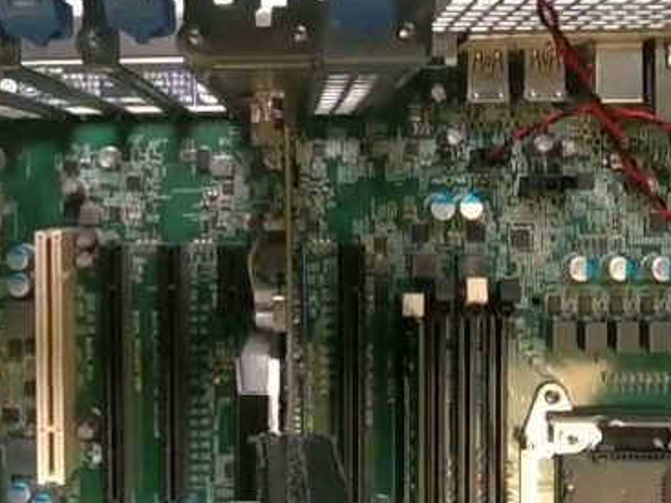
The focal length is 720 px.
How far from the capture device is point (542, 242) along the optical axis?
25.6 centimetres

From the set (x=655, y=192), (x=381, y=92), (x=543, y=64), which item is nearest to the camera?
(x=381, y=92)

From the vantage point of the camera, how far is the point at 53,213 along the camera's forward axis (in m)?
0.245

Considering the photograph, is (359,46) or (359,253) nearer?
(359,46)

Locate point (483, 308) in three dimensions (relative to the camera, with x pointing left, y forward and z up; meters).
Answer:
(-0.048, 0.247, -0.018)

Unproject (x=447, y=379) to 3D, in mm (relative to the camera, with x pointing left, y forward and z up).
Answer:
(-37, 255, -43)

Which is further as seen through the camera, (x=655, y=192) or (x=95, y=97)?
(x=655, y=192)

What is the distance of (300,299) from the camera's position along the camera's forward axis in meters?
0.252

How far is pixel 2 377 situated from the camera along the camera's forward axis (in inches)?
9.78

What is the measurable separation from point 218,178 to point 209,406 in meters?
0.080

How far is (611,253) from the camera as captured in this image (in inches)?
10.13

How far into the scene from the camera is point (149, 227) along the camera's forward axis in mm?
248

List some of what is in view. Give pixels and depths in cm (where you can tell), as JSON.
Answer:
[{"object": "gpu", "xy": [276, 291]}, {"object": "board", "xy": [205, 183], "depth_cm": 24.8}, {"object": "red wire", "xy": [651, 163]}]

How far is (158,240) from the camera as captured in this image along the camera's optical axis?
0.249 m

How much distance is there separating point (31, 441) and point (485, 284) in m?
0.164

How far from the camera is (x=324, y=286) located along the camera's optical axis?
253 mm

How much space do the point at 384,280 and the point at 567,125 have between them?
81 mm

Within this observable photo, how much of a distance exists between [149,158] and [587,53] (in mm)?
146
